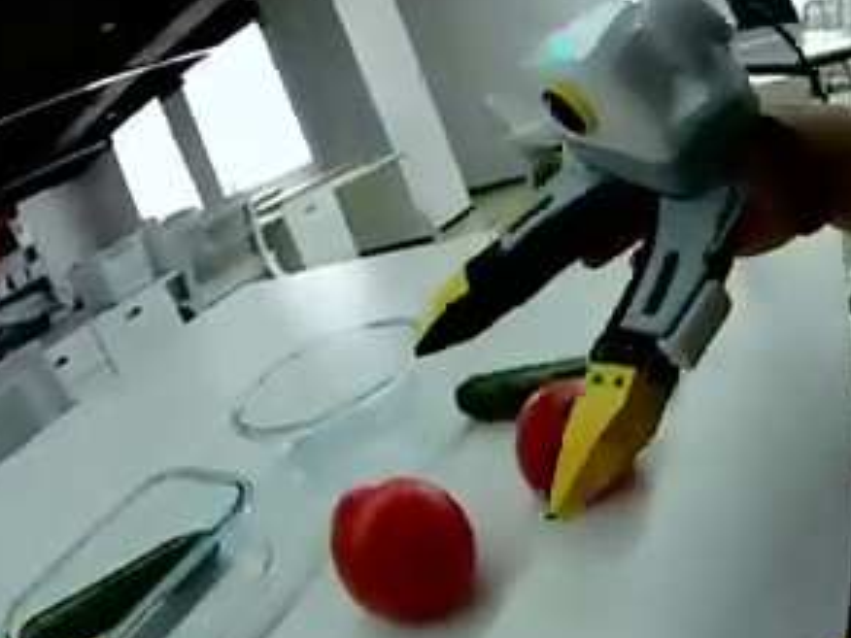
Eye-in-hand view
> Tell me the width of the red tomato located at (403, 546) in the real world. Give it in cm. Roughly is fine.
7 centimetres
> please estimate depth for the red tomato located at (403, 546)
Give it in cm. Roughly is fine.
27 centimetres
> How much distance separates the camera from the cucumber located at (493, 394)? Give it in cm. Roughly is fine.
43 centimetres
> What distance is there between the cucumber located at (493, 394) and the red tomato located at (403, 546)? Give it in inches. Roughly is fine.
7 inches
